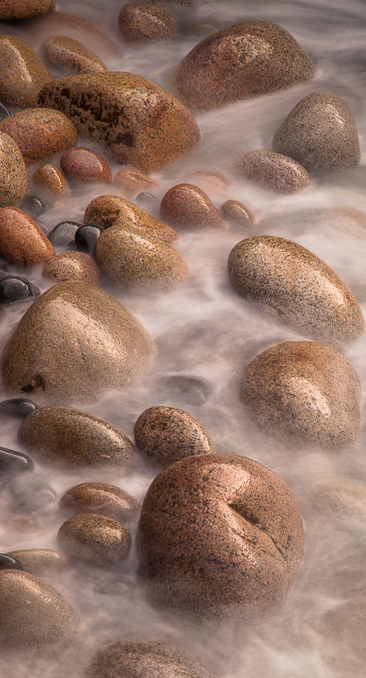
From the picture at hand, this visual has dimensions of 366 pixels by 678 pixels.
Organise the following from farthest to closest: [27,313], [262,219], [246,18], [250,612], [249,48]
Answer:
1. [246,18]
2. [249,48]
3. [262,219]
4. [27,313]
5. [250,612]

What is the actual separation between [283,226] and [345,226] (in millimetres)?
501

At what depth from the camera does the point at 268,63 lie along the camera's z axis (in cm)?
645

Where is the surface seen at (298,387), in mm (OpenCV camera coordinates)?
(601, 253, 3389)

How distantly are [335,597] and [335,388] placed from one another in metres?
1.14

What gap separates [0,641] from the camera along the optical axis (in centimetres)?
234

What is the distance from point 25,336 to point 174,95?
401 cm

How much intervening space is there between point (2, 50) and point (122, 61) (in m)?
1.79

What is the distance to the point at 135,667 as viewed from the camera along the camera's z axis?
2285 millimetres

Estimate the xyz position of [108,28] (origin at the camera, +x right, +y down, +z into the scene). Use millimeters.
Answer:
(-851, -3524, 7406)

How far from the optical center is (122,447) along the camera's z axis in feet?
10.2

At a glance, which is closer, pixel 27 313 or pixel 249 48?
pixel 27 313

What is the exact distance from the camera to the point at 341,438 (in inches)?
134

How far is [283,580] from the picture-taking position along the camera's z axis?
2.65m

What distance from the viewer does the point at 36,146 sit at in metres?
5.09

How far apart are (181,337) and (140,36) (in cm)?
471

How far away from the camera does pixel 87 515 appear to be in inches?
107

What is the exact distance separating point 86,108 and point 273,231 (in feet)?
6.17

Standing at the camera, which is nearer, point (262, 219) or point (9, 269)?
point (9, 269)

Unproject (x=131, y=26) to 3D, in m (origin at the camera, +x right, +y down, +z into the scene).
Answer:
(-0.57, -3.48, 7.27)

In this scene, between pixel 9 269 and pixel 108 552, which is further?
pixel 9 269

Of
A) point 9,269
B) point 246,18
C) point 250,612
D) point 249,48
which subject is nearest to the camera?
point 250,612

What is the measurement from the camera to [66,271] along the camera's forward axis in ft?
13.4
